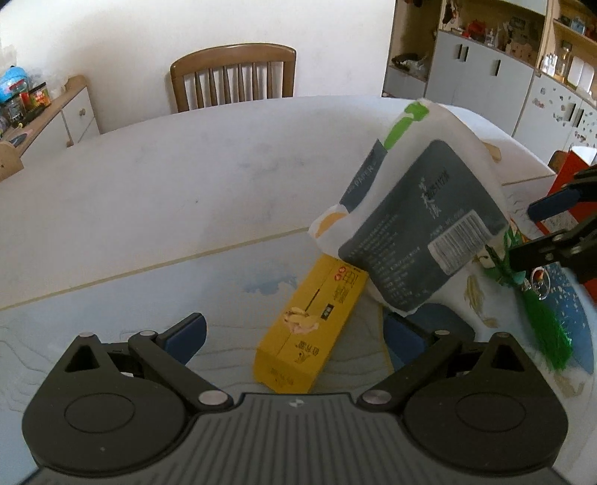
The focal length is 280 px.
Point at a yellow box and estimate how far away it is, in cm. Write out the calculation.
Position in the image: (309, 331)
Edges: (284, 311), (336, 340)
Size in pixels = √((336 - 284)² + (340 - 311)²) = 60 px
Physical size ≈ 3.0 cm
Distance from the camera = focal length · physical size / size in pixels = 280 · 3.0 / 60 = 14.0 cm
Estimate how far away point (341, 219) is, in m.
0.162
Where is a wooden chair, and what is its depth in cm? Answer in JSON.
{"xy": [235, 55], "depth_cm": 81.4}
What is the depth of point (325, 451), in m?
0.042
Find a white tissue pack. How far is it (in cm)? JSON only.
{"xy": [421, 216], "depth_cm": 12.5}
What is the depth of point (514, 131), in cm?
148.8
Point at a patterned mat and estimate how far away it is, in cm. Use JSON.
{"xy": [111, 317], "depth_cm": 16.3}
